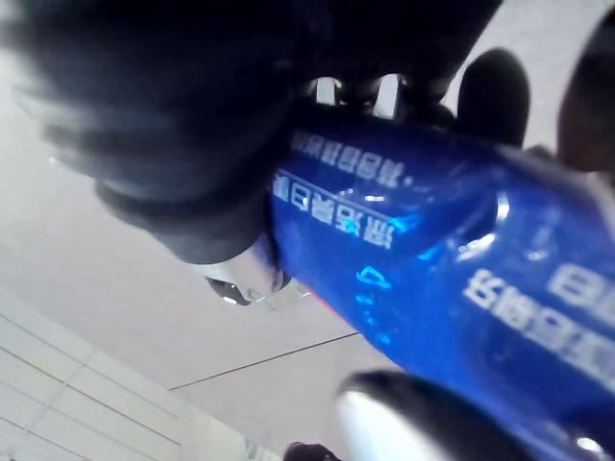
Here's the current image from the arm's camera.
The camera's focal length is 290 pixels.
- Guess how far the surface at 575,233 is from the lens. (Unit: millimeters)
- 45 mm
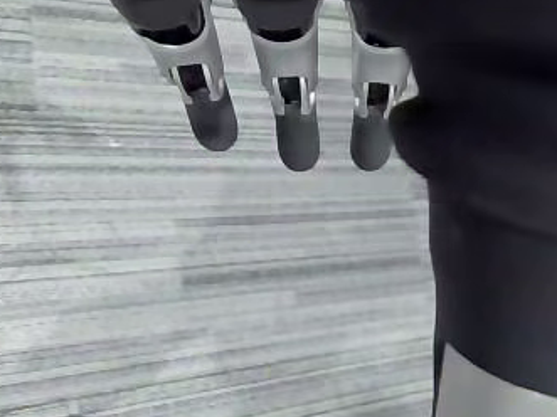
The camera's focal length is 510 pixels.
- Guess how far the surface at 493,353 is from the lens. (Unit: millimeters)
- 68 mm
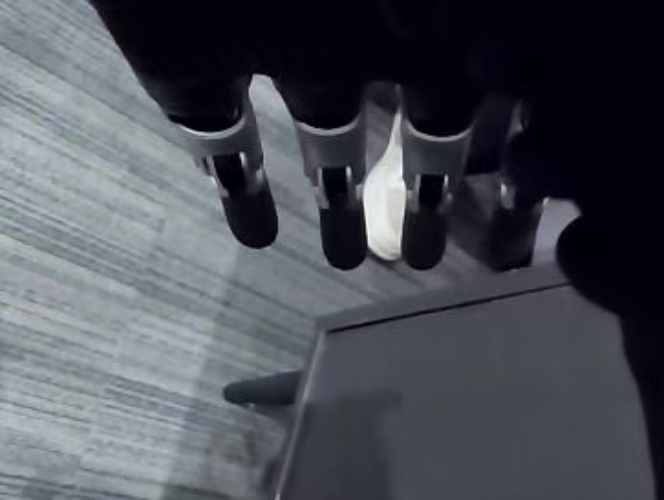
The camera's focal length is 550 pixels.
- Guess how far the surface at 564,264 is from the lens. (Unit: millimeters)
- 84 mm
